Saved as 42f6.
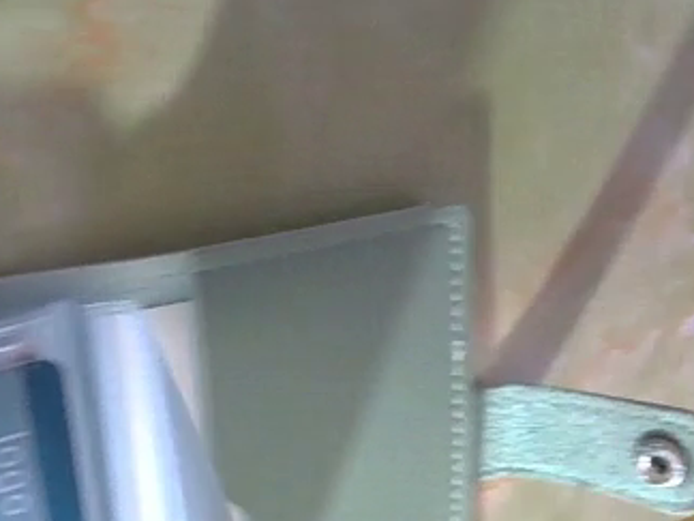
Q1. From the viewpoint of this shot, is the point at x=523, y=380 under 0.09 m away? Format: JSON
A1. {"result": false}

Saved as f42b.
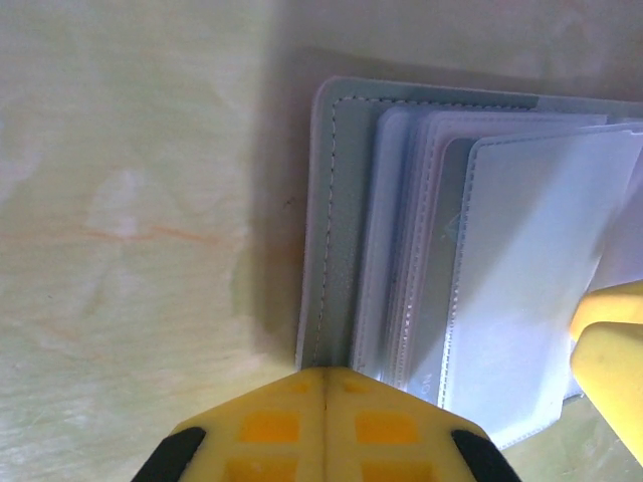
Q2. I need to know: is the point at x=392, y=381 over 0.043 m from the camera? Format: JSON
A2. {"result": true}

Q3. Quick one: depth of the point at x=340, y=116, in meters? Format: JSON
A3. {"result_m": 0.074}

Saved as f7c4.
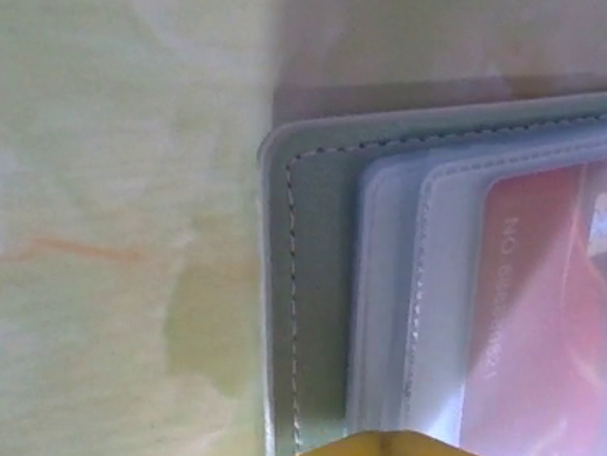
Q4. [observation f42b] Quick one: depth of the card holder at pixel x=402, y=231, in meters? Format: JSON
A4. {"result_m": 0.083}

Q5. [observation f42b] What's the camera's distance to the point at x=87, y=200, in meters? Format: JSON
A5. {"result_m": 0.064}

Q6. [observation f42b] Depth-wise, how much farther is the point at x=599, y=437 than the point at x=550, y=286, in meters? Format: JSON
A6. {"result_m": 0.073}

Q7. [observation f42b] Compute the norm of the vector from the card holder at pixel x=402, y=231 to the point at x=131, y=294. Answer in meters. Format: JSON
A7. {"result_m": 0.054}

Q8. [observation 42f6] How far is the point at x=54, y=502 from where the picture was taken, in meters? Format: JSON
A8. {"result_m": 0.111}

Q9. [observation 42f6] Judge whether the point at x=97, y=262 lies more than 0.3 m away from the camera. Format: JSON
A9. {"result": false}

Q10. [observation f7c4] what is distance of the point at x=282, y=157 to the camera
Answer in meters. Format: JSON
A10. {"result_m": 0.079}

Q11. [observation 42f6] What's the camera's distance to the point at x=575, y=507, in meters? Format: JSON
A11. {"result_m": 0.211}

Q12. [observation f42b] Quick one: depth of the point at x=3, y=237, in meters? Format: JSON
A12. {"result_m": 0.060}

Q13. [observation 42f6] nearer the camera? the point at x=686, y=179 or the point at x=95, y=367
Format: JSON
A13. {"result": "point at x=95, y=367"}

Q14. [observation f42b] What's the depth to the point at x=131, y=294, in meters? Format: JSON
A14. {"result_m": 0.071}

